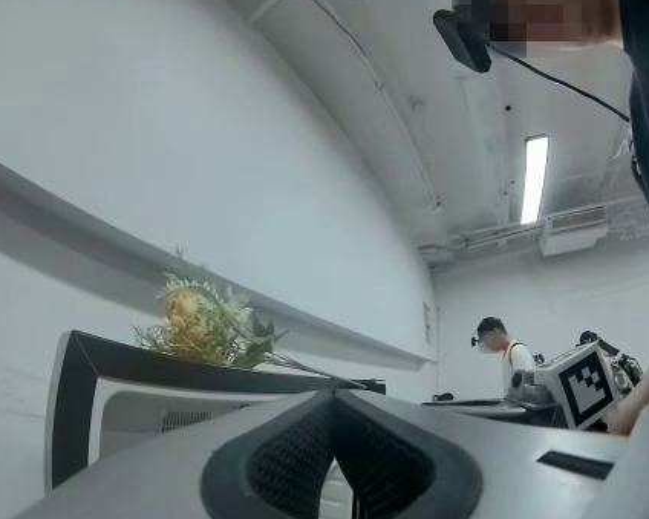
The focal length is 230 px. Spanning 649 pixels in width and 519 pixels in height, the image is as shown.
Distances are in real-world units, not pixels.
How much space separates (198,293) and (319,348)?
0.985 metres

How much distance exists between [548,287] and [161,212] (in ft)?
13.223

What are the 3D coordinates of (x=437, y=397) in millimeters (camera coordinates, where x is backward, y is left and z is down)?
(-2485, -1444, 1763)

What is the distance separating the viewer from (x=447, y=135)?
1.882m

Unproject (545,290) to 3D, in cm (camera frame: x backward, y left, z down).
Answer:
(-241.4, -304.5, 37.6)

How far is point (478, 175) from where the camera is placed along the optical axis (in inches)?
85.10

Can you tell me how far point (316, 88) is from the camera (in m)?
1.559

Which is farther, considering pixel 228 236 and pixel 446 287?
pixel 446 287

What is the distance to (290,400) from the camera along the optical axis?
92mm

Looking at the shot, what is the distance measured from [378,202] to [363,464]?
2243 mm

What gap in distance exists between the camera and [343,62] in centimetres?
137.7

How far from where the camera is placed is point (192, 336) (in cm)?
21.4

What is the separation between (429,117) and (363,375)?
2.182 metres

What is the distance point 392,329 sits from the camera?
1.744 meters

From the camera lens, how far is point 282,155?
1.128 meters

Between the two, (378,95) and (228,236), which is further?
(378,95)

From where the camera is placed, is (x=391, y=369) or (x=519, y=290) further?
(x=519, y=290)

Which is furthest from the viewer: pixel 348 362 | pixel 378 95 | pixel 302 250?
pixel 378 95

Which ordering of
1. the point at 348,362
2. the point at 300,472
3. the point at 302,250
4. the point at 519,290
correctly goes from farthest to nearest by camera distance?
the point at 519,290
the point at 348,362
the point at 302,250
the point at 300,472

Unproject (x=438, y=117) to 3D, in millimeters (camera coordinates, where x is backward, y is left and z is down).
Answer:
(-1757, -992, -1278)

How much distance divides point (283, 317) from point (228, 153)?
724mm

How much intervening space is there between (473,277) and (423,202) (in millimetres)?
1590

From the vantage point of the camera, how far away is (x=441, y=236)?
2.877 meters
